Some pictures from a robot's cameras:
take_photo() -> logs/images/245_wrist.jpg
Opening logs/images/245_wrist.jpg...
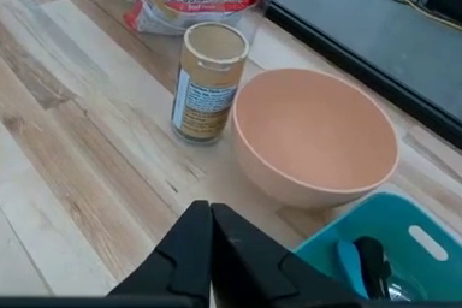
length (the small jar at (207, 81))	0.116m.
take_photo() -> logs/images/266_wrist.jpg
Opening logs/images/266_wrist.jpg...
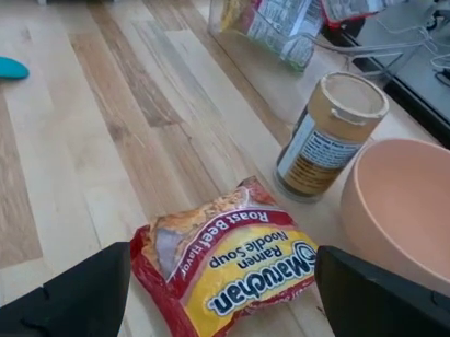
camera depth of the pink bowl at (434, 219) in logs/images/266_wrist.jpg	0.334m.
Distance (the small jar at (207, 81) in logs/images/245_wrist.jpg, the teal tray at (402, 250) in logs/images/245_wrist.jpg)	0.223m.
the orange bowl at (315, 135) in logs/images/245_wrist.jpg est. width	0.149m.
